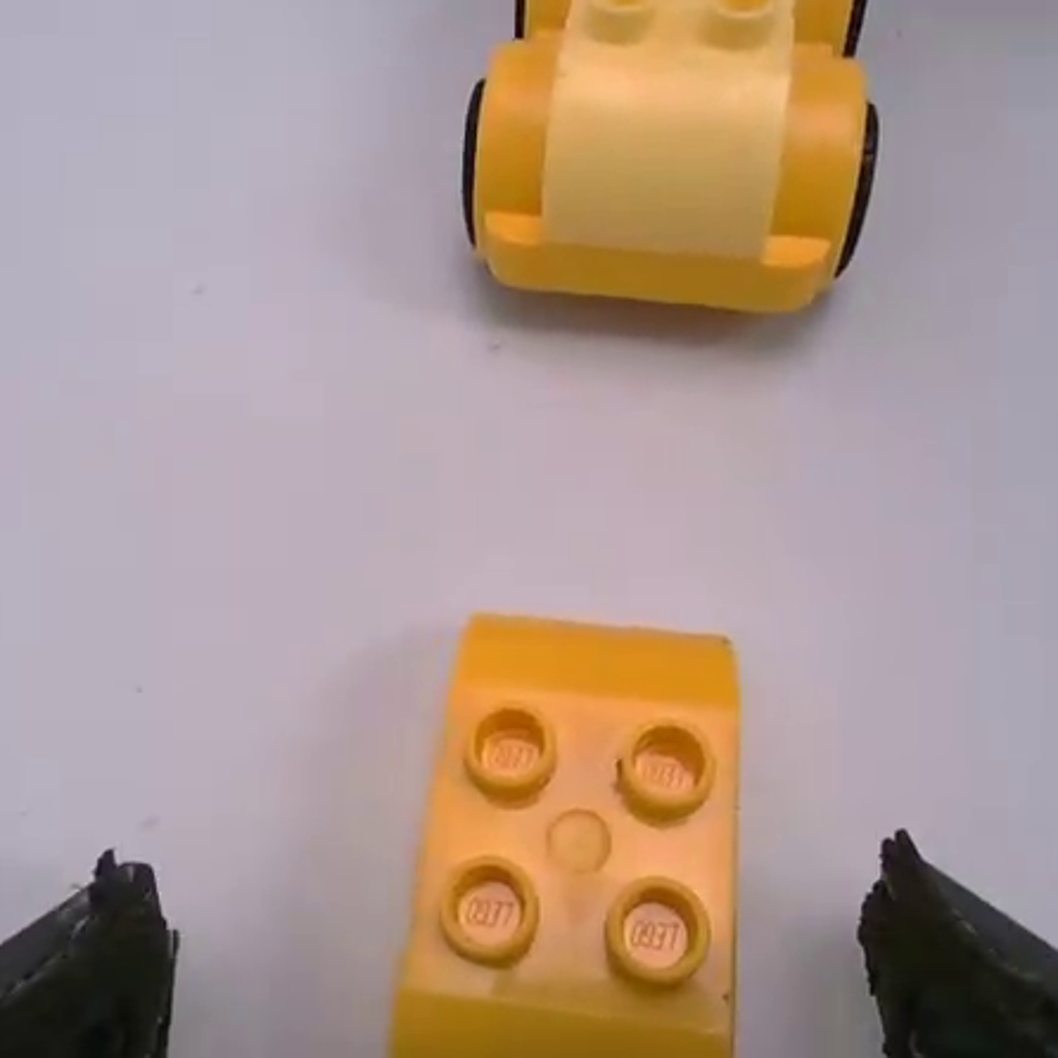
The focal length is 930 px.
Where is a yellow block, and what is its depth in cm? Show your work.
Location: (568, 961)
Opposite edges: (417, 876), (733, 886)
Span in pixels = √((733 − 417)² + (886 − 876)²) = 316 px
Real span ≈ 3.0 cm
Distance from the camera = focal length × real span ÷ span in pixels = 930 × 3.0 ÷ 316 = 8.8 cm
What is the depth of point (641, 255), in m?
0.13
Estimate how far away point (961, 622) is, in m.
0.12
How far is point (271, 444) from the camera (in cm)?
14.5
